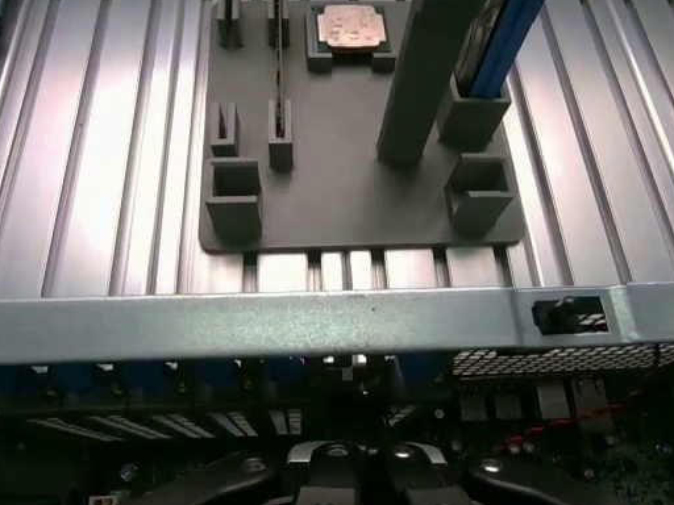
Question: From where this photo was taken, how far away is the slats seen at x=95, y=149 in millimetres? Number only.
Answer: 347

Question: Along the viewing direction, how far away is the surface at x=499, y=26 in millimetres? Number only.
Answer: 283

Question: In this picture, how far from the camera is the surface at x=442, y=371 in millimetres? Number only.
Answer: 166

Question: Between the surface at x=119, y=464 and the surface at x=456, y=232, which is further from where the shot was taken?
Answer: surface at x=456, y=232

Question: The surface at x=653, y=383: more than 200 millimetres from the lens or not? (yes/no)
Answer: Yes

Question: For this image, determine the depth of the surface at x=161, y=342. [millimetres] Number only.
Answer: 126

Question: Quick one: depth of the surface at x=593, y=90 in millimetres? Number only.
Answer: 400

